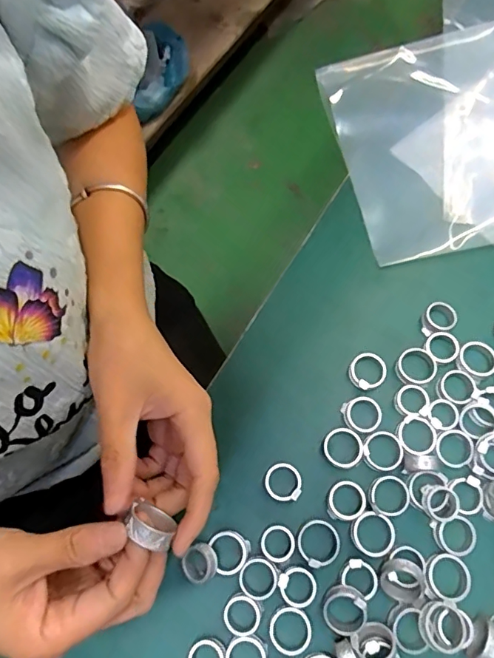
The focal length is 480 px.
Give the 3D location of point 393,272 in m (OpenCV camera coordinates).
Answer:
(0.117, -0.045, 0.382)

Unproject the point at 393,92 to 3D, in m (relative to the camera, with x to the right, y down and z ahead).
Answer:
(0.135, -0.217, 0.436)

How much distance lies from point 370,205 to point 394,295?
0.085 m

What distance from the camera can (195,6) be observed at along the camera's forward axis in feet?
4.020

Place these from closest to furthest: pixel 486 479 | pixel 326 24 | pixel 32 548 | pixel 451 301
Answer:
pixel 32 548
pixel 486 479
pixel 451 301
pixel 326 24

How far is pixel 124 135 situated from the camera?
364 mm

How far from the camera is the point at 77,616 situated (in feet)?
0.732

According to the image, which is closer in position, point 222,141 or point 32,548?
point 32,548

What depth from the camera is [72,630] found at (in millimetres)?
221

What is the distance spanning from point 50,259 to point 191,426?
0.110 meters

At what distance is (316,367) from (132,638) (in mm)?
219

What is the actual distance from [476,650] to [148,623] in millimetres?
205

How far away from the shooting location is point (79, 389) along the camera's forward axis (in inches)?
10.65

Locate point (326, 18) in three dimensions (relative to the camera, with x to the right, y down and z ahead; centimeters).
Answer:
(24.0, -93.8, 143.9)

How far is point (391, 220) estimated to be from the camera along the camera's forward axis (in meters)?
0.399

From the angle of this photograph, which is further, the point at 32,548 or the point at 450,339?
the point at 450,339

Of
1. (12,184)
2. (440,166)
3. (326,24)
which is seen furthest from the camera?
(326,24)

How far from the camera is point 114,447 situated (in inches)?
9.71

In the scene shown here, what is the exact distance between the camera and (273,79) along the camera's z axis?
1469 millimetres

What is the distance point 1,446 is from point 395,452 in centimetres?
24.8

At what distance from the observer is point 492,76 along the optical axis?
0.440 meters

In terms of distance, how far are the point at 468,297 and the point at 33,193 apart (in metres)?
0.316

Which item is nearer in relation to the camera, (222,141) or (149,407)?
(149,407)
